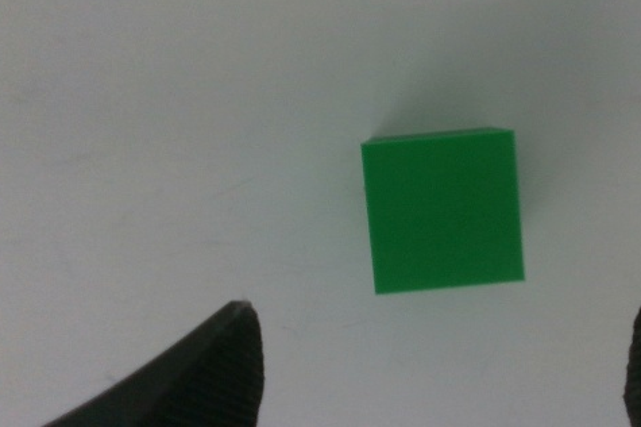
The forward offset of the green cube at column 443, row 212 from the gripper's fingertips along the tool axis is 81 mm.
